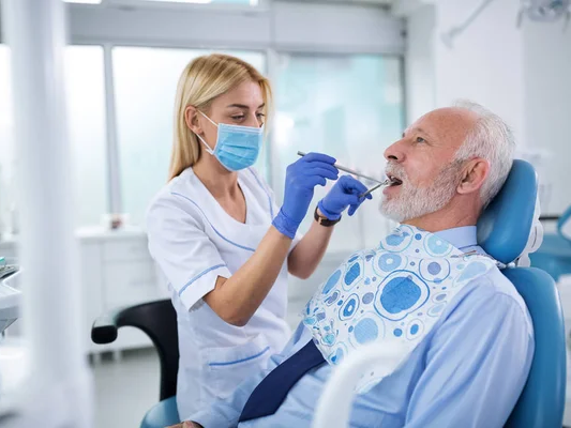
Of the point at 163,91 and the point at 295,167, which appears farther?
the point at 163,91

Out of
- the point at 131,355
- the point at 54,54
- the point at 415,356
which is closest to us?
the point at 54,54

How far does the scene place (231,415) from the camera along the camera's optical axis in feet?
3.74

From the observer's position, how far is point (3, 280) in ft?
3.46

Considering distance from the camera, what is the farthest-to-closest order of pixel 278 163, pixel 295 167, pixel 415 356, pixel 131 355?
pixel 278 163
pixel 131 355
pixel 295 167
pixel 415 356

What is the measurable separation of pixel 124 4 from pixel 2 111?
3.44 metres

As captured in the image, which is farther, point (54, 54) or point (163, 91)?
point (163, 91)

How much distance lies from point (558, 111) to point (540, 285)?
381 cm

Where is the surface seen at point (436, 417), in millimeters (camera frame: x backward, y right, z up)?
(-872, 263, -356)

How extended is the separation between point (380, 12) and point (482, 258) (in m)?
3.53

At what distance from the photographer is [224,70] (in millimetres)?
1288

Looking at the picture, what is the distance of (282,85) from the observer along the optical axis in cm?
396

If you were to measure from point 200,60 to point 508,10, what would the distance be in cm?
355

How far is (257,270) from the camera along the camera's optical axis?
110cm

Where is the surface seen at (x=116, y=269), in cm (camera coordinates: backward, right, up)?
(-306, -104, -34)

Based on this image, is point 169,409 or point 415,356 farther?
point 169,409

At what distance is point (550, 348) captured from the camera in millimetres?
880

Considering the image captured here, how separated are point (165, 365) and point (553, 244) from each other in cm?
226

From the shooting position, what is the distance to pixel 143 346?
10.5ft

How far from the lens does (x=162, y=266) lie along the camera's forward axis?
49.2 inches

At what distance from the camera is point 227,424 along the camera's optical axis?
1.12 metres

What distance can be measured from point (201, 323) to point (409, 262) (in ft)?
1.78

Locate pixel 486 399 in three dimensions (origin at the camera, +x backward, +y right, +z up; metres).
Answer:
(-0.86, 0.34, -0.32)
